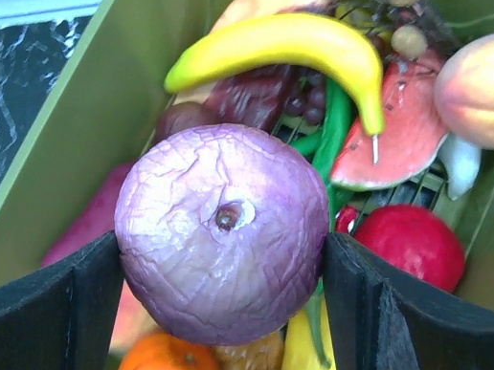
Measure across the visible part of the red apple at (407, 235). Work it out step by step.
Actual size ~ 6.7 cm
Edge pixels: (371, 213), (463, 270)
Apparent size = sqrt((463 - 371)**2 + (270 - 213)**2) = 108 px
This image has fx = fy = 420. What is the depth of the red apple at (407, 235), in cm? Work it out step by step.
Distance from the camera = focal length * actual size / apparent size = 420 * 6.7 / 108 = 26.1 cm
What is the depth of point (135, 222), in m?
0.126
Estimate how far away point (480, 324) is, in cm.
6.3
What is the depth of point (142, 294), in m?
0.128
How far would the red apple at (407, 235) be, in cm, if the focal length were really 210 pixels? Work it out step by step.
Distance from the camera = focal length * actual size / apparent size = 210 * 6.7 / 108 = 13.0 cm
